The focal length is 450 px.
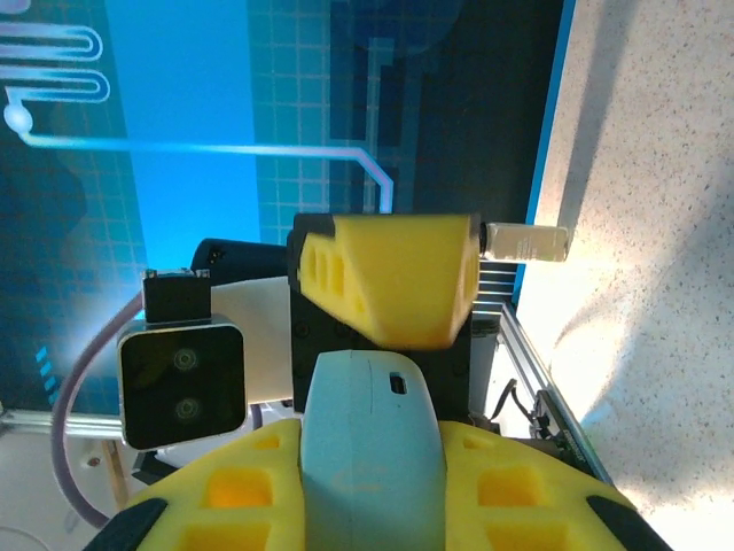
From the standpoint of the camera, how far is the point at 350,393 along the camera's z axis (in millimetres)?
83

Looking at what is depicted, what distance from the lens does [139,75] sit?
2.042 ft

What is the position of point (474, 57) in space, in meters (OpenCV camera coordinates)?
(0.143, -0.301, 0.605)

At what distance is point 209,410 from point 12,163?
742 millimetres

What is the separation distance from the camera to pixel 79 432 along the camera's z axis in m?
0.848

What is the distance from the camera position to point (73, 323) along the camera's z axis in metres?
0.783

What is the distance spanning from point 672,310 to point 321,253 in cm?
31.3

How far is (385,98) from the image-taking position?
62.7 cm

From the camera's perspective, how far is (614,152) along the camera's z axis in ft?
1.365

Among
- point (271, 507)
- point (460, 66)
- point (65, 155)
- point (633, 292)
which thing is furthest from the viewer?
point (65, 155)

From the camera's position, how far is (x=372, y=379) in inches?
3.41

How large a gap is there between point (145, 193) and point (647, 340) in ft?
2.236

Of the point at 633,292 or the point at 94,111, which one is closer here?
the point at 633,292

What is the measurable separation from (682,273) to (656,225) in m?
0.050

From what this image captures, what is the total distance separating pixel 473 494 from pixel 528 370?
588 mm

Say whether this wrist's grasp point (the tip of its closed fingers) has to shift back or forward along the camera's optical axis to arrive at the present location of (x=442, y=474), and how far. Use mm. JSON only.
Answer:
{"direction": "back", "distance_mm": 22}

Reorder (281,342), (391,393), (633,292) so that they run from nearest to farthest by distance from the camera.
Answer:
(391,393) → (281,342) → (633,292)

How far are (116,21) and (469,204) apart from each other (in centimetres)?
55.2

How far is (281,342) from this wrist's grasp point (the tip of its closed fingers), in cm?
9.2

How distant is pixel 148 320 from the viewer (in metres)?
0.158

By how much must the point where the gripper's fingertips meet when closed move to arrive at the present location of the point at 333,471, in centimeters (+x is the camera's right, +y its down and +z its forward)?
(-0.7, -0.5, -2.3)

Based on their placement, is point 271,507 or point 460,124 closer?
point 271,507

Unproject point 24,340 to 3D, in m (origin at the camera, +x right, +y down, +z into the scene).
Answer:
(-0.620, 0.108, 0.800)

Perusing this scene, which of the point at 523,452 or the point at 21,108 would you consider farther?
the point at 21,108

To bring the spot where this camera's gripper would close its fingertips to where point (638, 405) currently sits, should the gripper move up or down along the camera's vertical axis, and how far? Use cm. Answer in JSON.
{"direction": "down", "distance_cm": 6.7}

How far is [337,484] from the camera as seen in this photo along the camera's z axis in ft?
0.220

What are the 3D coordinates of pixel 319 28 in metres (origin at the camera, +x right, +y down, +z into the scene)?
(-0.066, -0.337, 0.596)
